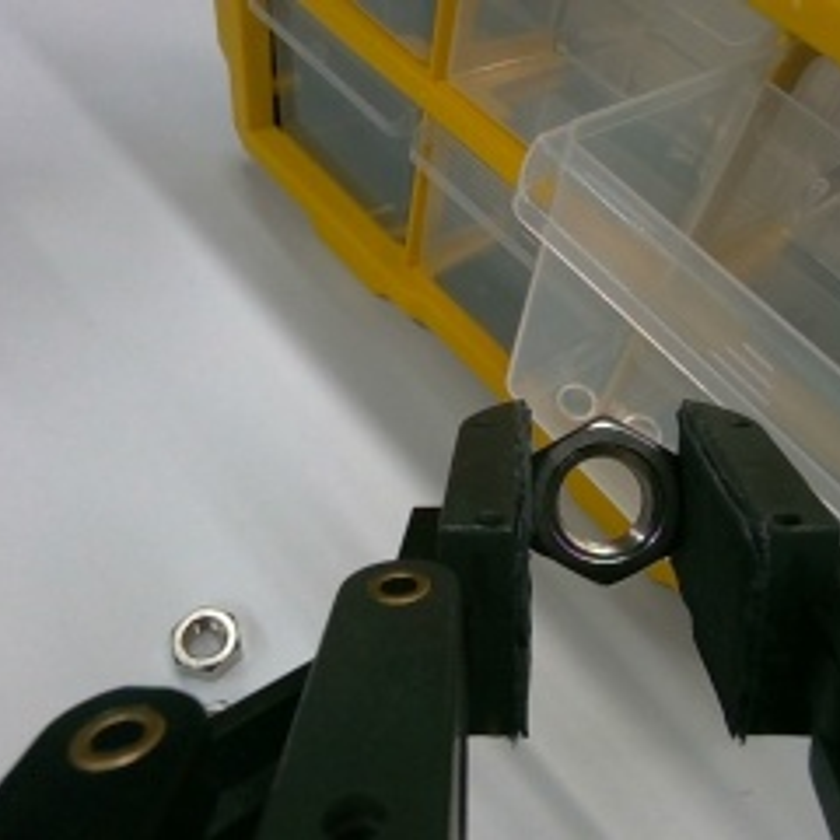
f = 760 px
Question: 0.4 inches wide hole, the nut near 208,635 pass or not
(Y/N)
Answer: N

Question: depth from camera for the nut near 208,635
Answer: I'd estimate 10.4 inches.

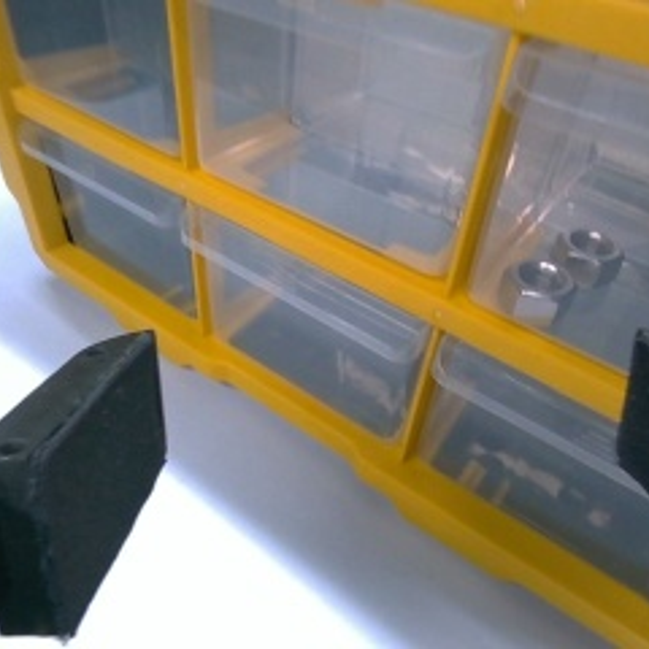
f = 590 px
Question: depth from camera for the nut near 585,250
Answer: I'd estimate 6.4 inches.

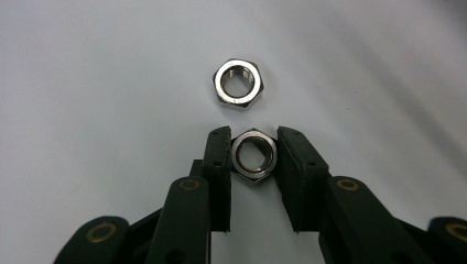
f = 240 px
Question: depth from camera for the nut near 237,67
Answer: I'd estimate 4.3 inches.

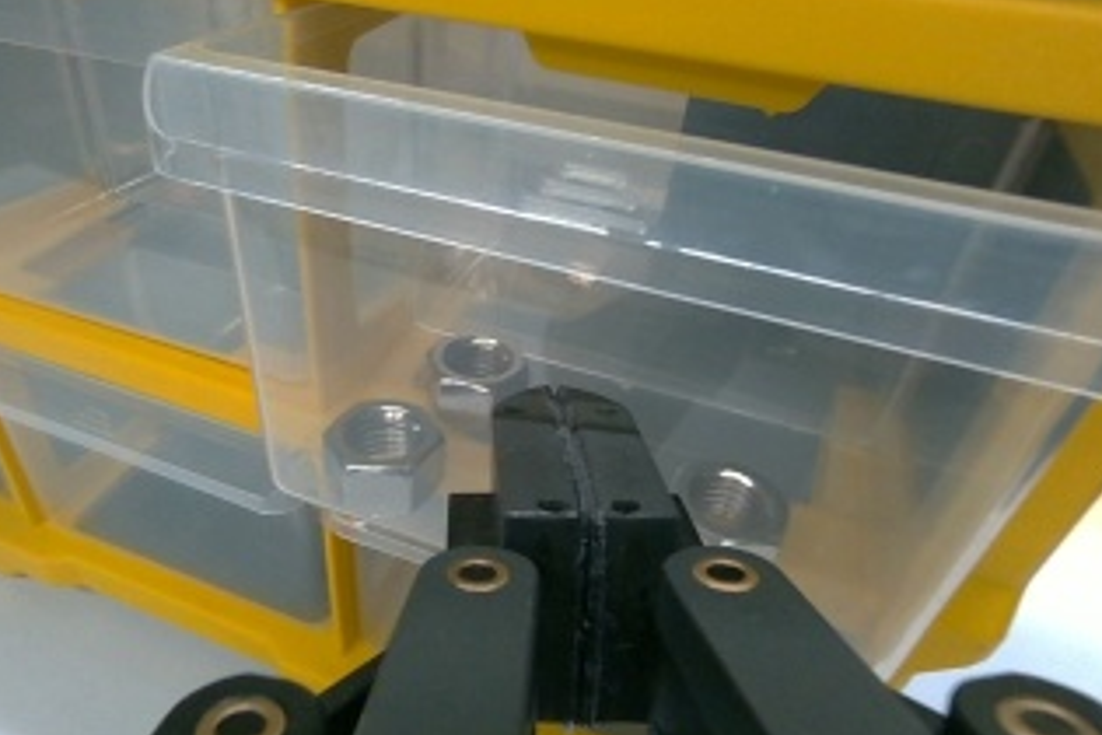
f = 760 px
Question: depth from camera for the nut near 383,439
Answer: I'd estimate 5.1 inches.

